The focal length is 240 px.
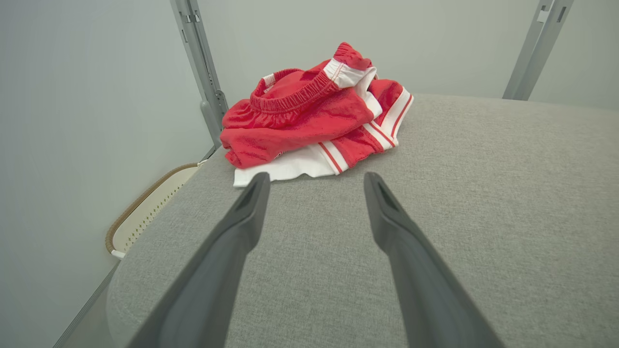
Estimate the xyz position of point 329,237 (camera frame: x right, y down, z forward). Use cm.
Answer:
(1.8, 6.5, 21.8)

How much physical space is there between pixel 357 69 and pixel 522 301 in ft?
0.806

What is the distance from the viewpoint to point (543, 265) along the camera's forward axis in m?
0.181

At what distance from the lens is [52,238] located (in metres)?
0.396

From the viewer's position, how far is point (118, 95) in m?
0.508

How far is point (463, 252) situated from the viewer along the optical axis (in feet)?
0.645

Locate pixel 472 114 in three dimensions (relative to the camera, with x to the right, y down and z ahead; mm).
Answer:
(255, -82, 365)

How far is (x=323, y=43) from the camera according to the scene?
2.386 ft

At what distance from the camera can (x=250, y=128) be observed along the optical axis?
303 millimetres

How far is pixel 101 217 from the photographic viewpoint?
48.3 centimetres

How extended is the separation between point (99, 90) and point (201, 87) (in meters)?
0.346

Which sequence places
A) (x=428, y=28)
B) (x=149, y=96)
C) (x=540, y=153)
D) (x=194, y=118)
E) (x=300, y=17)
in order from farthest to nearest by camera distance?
(x=194, y=118) > (x=300, y=17) > (x=428, y=28) > (x=149, y=96) > (x=540, y=153)

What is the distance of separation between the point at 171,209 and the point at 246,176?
9.9 centimetres

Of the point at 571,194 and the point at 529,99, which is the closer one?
the point at 571,194

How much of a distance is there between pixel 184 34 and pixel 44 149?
1.594 feet

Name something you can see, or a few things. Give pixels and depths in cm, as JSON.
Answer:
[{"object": "garment", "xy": [314, 114], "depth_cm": 27.6}]

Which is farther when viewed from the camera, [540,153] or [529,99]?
[529,99]

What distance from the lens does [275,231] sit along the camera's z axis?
0.228 meters
